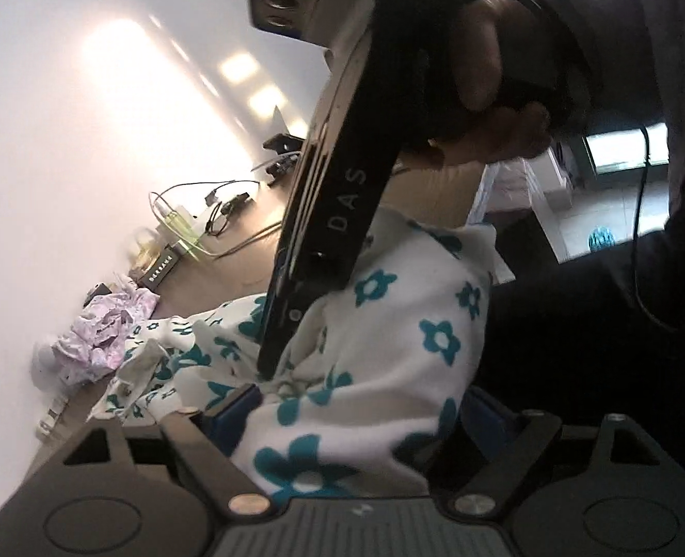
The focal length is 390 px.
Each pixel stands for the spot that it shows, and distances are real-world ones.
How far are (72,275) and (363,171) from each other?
0.833 m

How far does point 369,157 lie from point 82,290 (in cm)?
83.2

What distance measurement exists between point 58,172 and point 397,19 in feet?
2.945

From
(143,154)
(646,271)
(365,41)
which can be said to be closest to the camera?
(365,41)

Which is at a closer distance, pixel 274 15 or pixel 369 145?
pixel 369 145

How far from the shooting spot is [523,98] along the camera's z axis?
0.401 feet

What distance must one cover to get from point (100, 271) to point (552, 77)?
0.878 metres

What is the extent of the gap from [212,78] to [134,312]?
30.22 inches

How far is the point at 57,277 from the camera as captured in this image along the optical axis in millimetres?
664

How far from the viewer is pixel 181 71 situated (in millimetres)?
901

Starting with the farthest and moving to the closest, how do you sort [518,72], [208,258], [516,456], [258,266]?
[208,258]
[258,266]
[518,72]
[516,456]

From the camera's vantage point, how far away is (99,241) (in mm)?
743

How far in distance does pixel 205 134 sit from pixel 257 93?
0.782 feet

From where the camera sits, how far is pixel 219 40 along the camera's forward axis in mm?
982

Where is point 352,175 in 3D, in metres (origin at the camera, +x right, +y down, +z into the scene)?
(0.003, -0.030, 0.109)

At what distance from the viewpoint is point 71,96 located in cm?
68.8

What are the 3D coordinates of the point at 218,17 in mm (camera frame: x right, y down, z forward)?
(-406, -834, 980)

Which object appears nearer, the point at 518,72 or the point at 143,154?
the point at 518,72

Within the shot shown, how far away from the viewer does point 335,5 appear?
11.2 cm

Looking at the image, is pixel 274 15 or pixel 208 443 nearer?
pixel 208 443

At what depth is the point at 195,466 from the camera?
0.070m

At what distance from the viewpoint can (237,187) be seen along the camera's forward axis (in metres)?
0.855

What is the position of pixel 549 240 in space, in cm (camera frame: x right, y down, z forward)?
(26.6, -5.2, 44.7)
